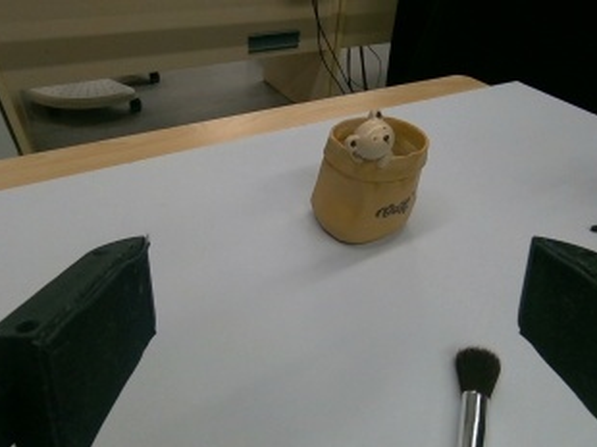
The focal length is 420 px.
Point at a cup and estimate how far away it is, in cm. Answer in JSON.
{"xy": [370, 182], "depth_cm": 29.7}
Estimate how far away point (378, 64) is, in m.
1.993
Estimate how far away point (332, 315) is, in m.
0.279
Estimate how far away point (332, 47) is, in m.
1.672
